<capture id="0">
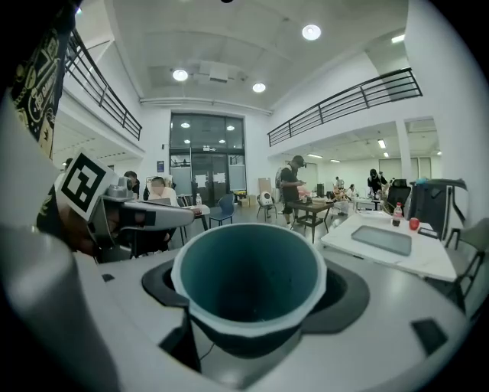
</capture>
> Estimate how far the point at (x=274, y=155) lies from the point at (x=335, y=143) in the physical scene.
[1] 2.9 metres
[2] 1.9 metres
1
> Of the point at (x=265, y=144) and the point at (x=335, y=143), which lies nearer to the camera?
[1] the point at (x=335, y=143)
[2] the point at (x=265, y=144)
1
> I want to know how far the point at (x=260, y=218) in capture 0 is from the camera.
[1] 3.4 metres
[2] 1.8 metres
1
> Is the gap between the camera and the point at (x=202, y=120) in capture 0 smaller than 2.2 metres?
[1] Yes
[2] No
2
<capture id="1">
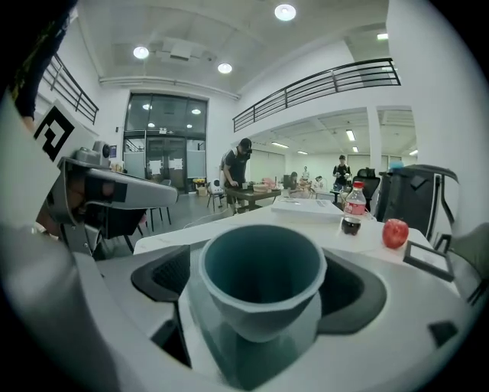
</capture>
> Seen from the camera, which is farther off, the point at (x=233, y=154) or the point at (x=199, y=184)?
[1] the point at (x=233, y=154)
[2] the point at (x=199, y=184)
2
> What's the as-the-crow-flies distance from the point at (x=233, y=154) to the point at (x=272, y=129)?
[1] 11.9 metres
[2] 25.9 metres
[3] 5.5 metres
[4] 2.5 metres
4
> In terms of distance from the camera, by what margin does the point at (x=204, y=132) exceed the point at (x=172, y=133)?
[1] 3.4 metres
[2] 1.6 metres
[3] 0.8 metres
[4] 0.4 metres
3
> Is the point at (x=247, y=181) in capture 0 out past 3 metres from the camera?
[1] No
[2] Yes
2
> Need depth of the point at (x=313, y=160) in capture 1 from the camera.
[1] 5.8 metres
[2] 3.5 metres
1
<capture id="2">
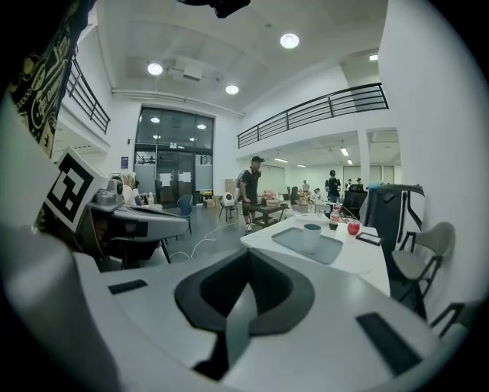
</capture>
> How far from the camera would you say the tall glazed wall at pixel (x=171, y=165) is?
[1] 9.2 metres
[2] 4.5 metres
2
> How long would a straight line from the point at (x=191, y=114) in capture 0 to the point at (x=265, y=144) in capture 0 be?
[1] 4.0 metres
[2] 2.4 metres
1
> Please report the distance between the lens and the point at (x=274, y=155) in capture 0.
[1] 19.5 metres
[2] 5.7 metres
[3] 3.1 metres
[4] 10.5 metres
2
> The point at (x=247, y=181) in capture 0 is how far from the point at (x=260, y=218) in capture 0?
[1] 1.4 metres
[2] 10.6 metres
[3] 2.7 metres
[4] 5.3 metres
3
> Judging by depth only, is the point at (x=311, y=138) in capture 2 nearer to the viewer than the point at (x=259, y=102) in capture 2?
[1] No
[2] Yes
2
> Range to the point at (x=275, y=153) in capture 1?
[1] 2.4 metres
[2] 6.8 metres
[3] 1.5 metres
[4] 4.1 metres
2
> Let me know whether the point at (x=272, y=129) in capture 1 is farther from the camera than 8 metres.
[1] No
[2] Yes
1
